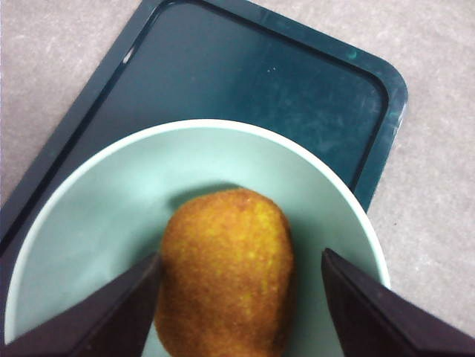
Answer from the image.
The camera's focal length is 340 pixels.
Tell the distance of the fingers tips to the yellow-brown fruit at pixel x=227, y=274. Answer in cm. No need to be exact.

1

